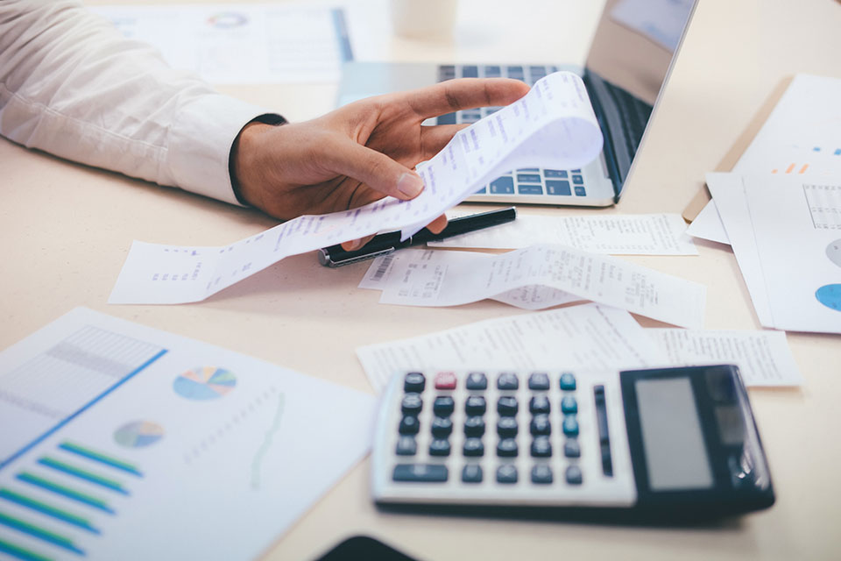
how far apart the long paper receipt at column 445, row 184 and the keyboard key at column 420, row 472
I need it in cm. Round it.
Approx. 18 cm
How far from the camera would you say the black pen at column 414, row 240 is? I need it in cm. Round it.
Approx. 56 cm
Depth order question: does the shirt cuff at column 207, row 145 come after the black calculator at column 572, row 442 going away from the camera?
Yes
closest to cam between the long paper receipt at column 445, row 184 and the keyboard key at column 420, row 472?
The keyboard key
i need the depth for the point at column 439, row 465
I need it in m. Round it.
Approx. 0.41 m
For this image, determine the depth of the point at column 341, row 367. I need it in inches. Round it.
Approx. 19 in
